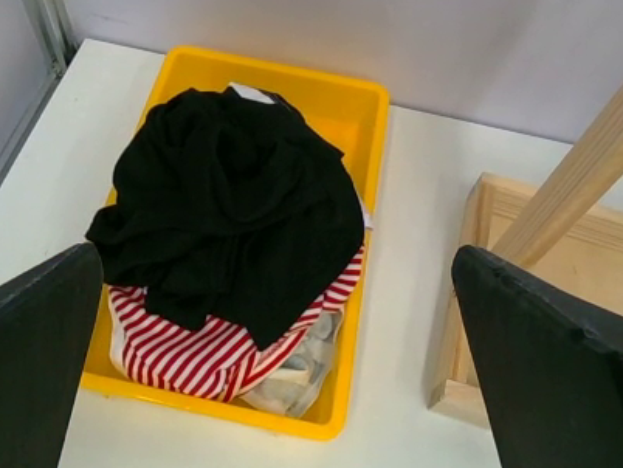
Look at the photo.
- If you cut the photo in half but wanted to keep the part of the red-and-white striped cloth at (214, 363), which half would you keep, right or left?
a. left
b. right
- a.
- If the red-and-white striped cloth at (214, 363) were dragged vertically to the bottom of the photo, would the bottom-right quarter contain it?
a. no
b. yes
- a.
